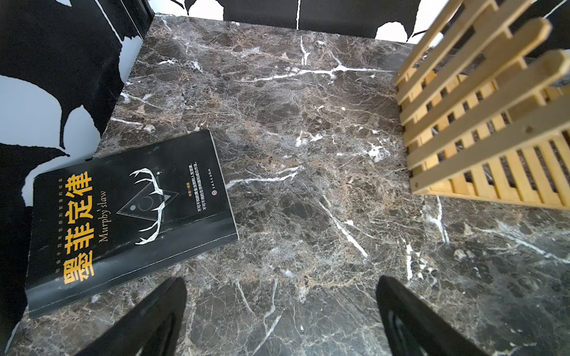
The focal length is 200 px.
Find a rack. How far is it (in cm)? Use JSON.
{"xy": [481, 123], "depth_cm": 19.7}
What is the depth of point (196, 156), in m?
0.26
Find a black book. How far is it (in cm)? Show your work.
Location: (123, 216)
Edge pixels: (102, 157), (134, 278)
Span in pixels = sqrt((134 - 102)**2 + (278 - 157)**2) = 125 px
Actual span ~ 14.8 cm
Depth = focal length * actual span / span in pixels = 200 * 14.8 / 125 = 23.7 cm
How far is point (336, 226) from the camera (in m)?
0.26
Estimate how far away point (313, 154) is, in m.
0.29
